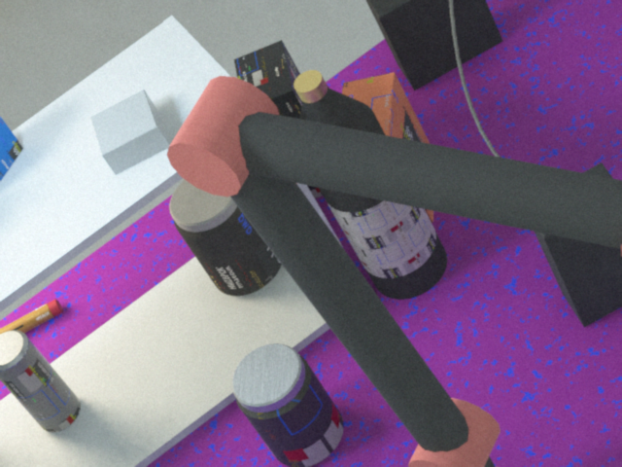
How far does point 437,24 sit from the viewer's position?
2.140 m

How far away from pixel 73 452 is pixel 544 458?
0.546m

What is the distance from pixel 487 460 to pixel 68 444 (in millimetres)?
556

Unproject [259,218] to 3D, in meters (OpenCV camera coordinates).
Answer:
(-0.041, -0.012, 1.431)

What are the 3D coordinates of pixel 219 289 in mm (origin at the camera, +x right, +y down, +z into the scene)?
(-106, 64, 2082)

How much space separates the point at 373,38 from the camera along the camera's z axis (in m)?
3.684

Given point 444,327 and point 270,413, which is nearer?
point 270,413

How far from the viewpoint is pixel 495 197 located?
130.4 centimetres

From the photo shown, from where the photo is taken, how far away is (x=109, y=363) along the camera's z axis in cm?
208.7

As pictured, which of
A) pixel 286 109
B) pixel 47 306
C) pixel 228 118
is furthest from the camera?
pixel 47 306

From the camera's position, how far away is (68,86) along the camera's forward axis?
3962mm

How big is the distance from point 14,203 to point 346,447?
0.428m

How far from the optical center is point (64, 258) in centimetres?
177.2

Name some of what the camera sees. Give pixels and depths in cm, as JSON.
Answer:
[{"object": "box", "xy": [129, 132], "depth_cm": 179.6}, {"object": "can", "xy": [36, 383], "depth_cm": 198.5}]

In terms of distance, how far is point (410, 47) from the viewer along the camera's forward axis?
84.59 inches

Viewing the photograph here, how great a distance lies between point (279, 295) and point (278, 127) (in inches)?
27.78

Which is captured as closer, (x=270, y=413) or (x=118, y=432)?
(x=270, y=413)

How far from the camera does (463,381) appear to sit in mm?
1895
